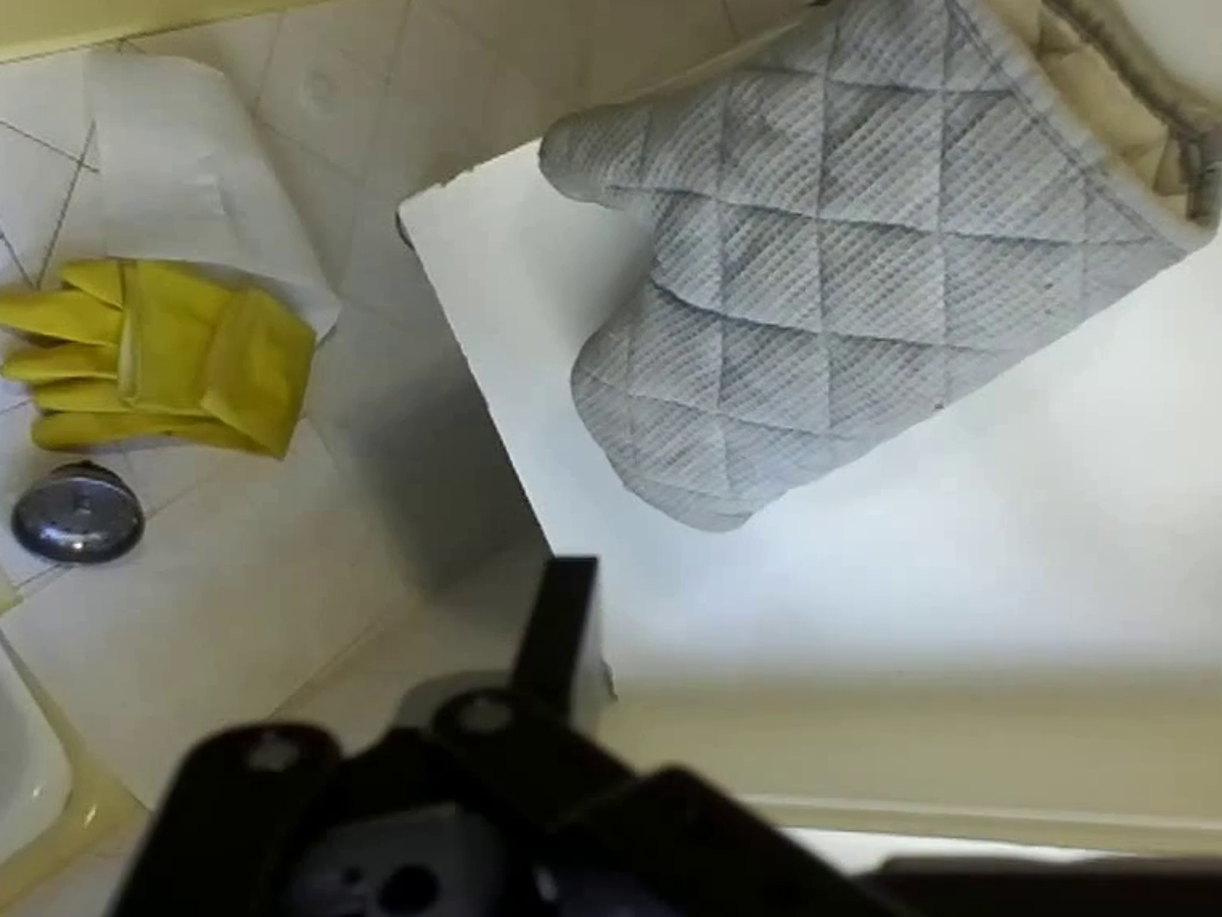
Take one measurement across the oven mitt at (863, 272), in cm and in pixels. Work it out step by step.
True size ≈ 15.4 cm
Endpoints: (741, 63), (942, 408)
Apparent size = √((942 − 741)² + (408 − 63)²) = 399 px
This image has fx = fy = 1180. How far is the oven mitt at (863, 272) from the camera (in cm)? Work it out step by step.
Depth = focal length × true size / apparent size = 1180 × 15.4 / 399 = 45.5 cm
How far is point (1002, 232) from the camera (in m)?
0.402
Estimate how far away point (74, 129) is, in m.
0.824
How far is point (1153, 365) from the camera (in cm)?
46.1
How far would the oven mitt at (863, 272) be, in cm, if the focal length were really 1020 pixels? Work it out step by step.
Depth = focal length × true size / apparent size = 1020 × 15.4 / 399 = 39.4 cm
